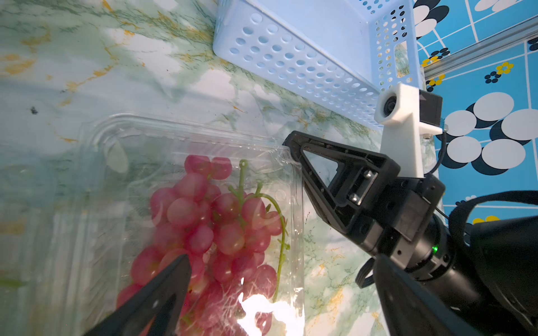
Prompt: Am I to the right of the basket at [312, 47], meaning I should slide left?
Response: No.

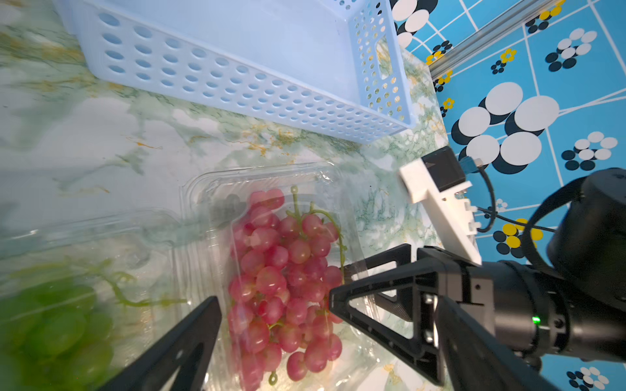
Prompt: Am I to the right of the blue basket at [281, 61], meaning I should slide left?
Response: Yes.

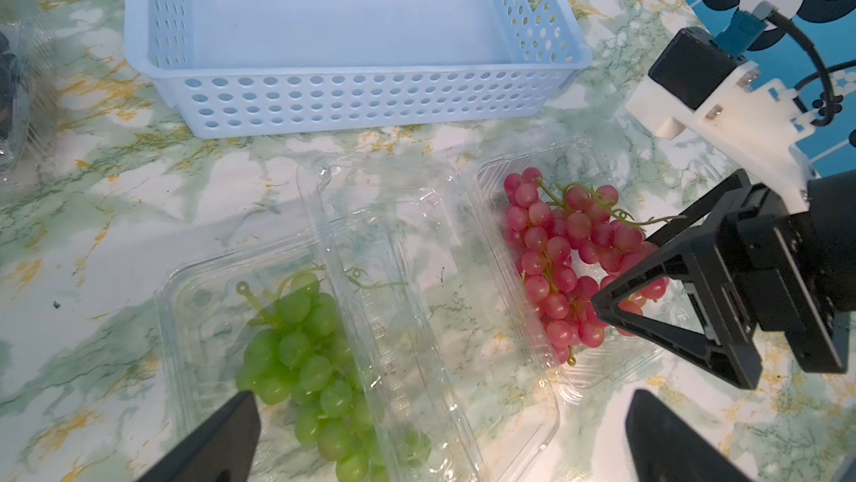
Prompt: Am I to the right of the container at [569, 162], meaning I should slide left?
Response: No.

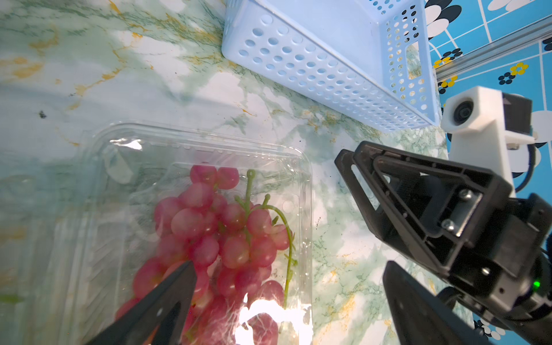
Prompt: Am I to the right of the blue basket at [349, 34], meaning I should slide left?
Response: No.

